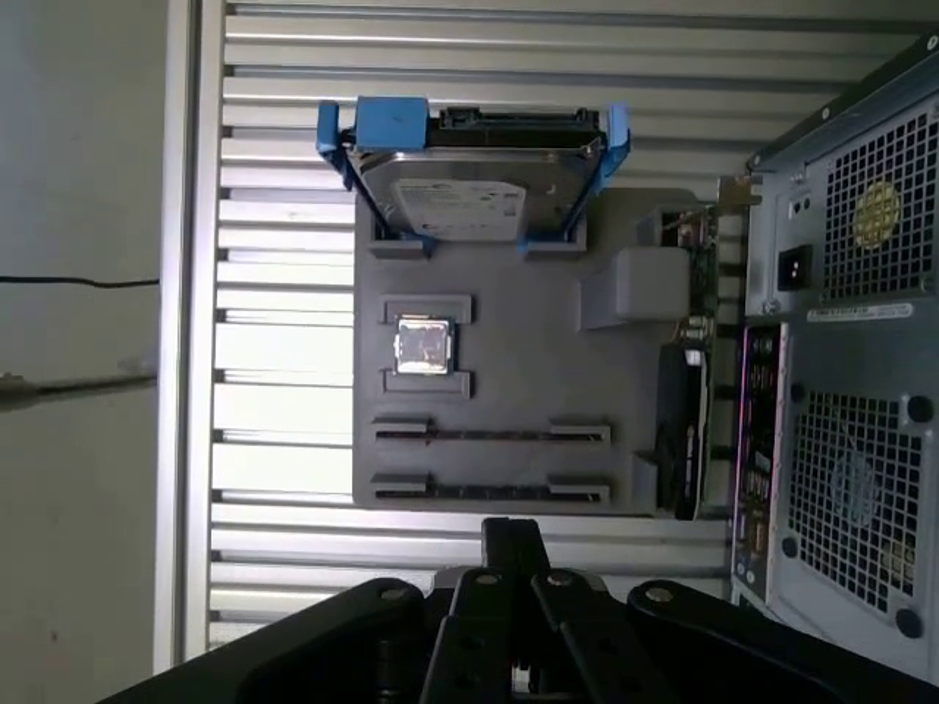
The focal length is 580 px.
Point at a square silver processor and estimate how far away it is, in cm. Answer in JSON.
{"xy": [426, 338], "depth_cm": 35.5}
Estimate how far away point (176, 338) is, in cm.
37.4
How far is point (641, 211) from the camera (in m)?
0.36
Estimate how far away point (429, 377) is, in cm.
35.8
